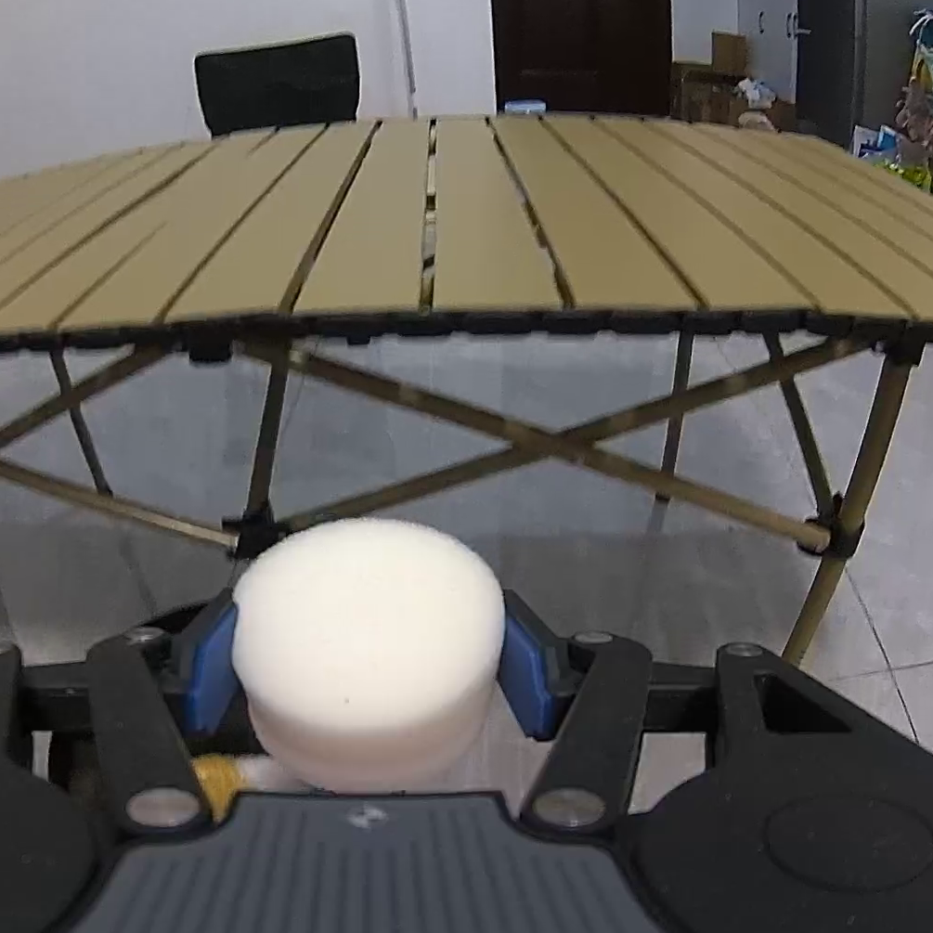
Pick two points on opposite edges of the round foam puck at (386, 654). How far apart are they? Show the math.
True span ≈ 4.5 cm
Edge pixels: (232, 654), (500, 654)
Span in the image = 500 − 232 = 268 px
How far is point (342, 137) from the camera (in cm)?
62.9
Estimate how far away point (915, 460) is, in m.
0.871
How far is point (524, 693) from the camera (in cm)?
10.4
